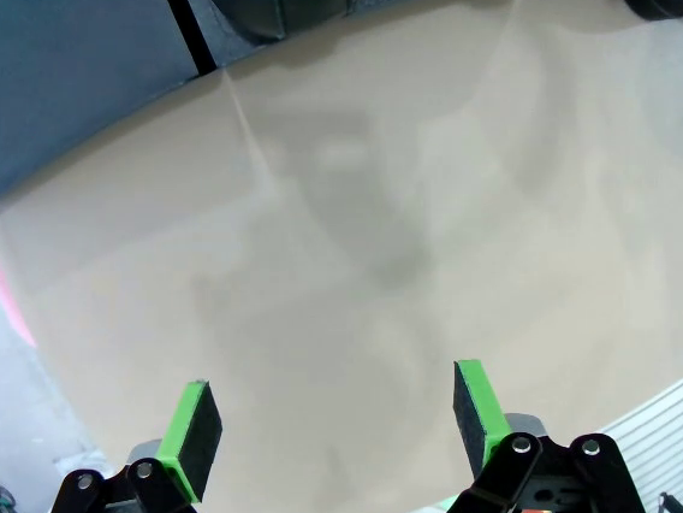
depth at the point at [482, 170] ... 0.276 m.
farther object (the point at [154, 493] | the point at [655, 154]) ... The point at [655, 154].
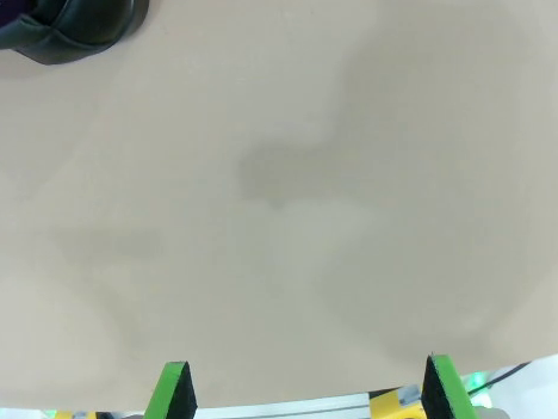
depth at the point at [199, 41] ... 0.237 m.
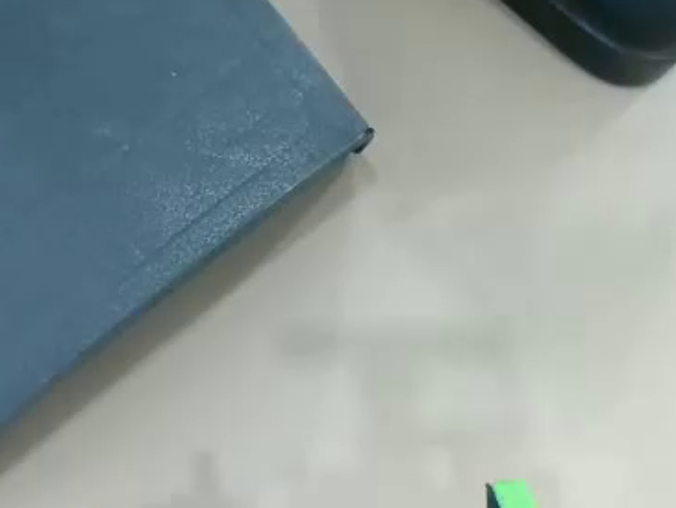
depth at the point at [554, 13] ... 0.231 m.
